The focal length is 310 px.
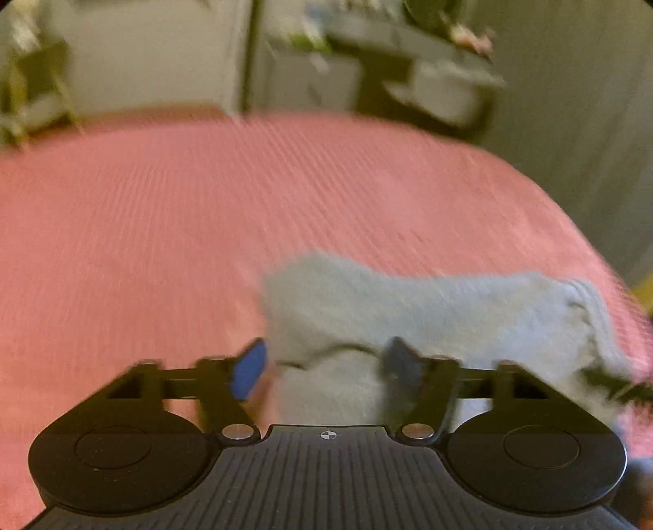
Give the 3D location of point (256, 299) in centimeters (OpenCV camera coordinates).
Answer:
(-5.9, 2.3, 24.7)

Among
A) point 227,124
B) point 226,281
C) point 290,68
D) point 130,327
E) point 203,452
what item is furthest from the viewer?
point 290,68

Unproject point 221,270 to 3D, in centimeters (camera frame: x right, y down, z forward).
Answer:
(-9.4, -0.1, 25.9)

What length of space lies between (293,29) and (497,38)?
1.084m

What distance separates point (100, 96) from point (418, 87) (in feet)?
5.395

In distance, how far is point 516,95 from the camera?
43.80 inches

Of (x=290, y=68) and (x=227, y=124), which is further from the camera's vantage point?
(x=290, y=68)

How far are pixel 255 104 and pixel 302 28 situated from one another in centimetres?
49.3

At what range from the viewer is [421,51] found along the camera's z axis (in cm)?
112.8

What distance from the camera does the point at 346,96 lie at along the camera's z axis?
124.6 cm

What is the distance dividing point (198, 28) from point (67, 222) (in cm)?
146.1

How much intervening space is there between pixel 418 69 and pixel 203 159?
119.4 centimetres

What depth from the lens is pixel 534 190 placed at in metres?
0.596

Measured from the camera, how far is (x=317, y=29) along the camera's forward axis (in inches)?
46.51

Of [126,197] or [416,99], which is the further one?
[416,99]

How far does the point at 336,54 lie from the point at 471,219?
1.141 metres

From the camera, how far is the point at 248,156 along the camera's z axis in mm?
379

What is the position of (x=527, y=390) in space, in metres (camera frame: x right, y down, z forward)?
(0.060, 0.036, 0.073)

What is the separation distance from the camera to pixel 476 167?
55.0 centimetres

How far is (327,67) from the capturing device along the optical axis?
1116mm

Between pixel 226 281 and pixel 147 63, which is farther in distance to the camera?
pixel 147 63

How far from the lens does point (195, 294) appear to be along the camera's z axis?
0.789ft

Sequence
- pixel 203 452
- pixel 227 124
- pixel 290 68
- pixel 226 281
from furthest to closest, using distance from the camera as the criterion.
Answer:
pixel 290 68 → pixel 227 124 → pixel 226 281 → pixel 203 452
